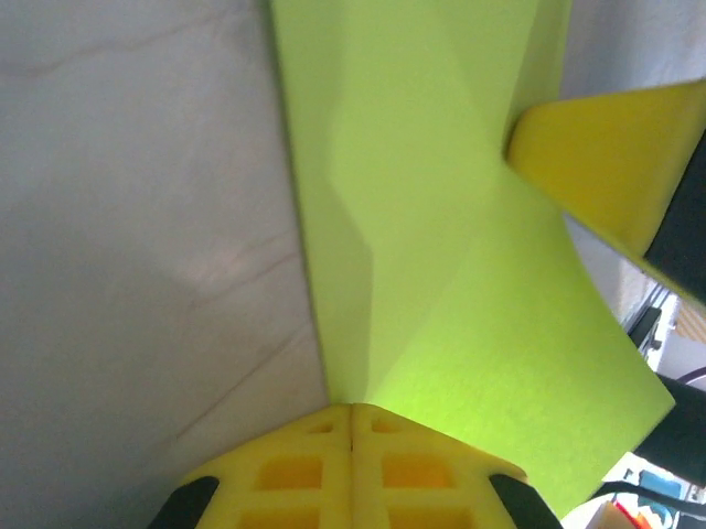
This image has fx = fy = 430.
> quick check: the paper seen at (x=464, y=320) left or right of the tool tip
Right.
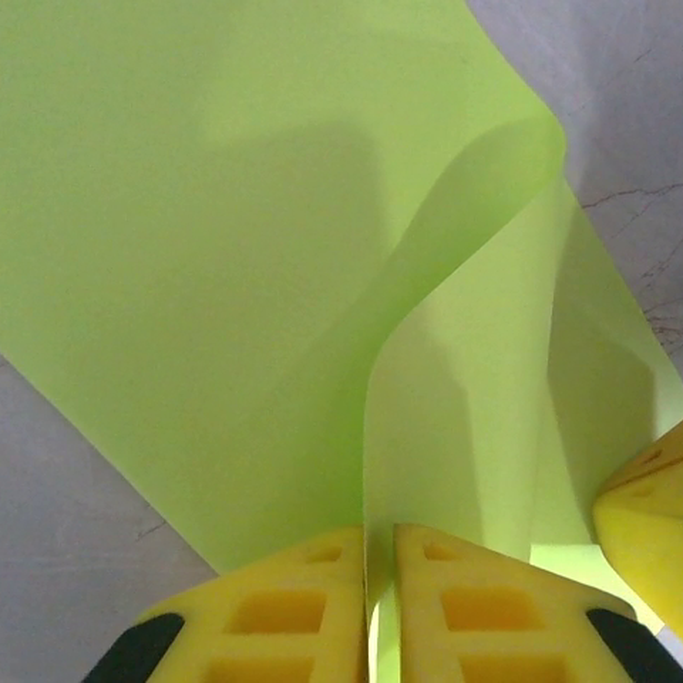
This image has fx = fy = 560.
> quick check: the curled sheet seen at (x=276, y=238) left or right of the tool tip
Left.
